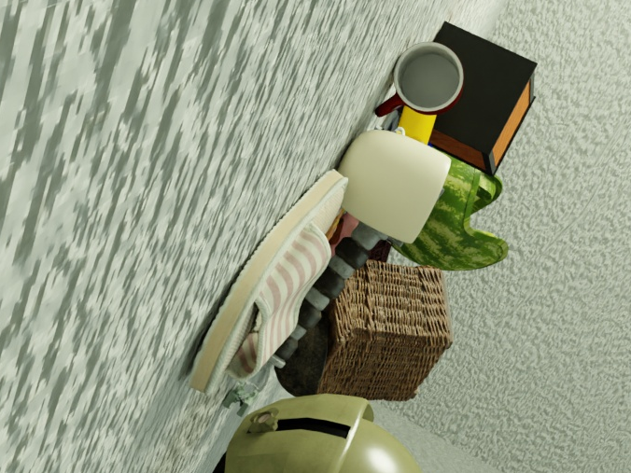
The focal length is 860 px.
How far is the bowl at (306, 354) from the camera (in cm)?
116.0
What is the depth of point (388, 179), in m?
0.827
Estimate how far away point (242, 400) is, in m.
0.983
